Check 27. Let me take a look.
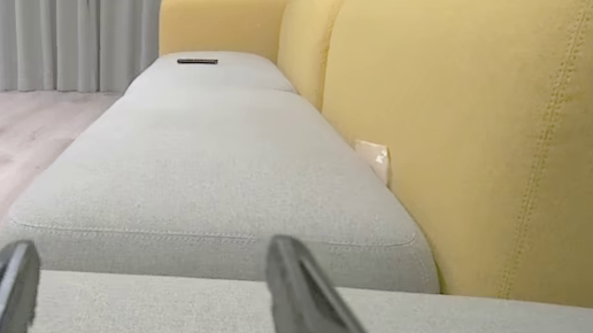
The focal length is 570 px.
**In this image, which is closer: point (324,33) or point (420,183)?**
Pretty sure it's point (420,183).

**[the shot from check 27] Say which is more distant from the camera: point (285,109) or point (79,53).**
Point (79,53) is the farther one.

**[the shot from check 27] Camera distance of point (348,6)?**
That's 1.54 meters.

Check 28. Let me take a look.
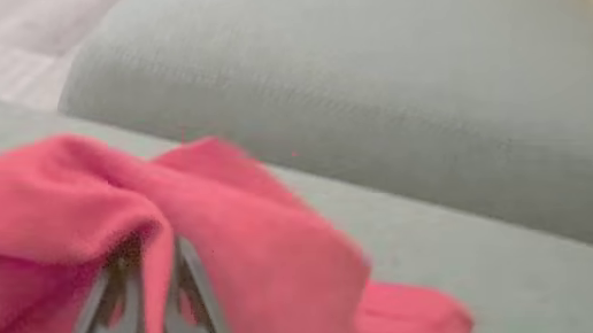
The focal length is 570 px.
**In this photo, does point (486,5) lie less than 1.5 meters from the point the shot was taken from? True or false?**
true

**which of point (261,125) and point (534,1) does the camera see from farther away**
Point (534,1) lies farther out.

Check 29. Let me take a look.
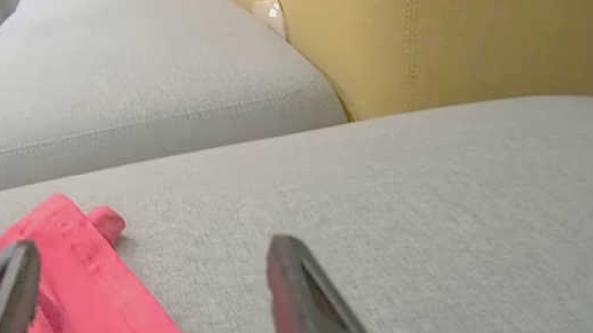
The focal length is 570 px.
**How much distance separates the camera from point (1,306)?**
Maybe 0.08 meters.

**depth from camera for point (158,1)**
Maybe 1.11 meters.

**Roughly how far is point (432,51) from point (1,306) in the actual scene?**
That's roughly 0.58 meters.

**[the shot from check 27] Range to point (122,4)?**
3.58 meters.

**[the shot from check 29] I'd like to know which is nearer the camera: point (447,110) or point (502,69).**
The nearer one is point (447,110).

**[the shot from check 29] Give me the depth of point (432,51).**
Maybe 0.62 meters.

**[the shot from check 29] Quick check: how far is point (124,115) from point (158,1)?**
Best guess: 0.56 meters.

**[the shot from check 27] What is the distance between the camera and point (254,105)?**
1.38 meters.

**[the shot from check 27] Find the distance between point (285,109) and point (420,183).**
I'd say 0.56 meters.

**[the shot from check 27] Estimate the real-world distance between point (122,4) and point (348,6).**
Just about 2.47 meters.

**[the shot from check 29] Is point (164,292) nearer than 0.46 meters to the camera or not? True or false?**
true

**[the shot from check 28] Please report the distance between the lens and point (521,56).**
0.57 meters.

